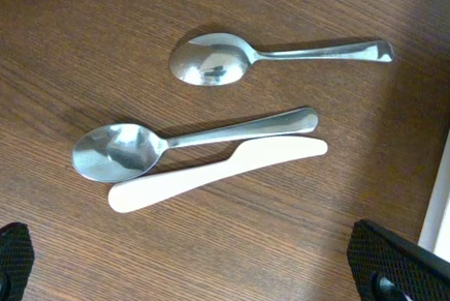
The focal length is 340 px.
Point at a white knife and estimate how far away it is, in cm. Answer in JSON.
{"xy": [213, 174], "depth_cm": 25.6}
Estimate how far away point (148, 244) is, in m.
0.247
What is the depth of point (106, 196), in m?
0.248
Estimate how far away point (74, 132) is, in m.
0.252
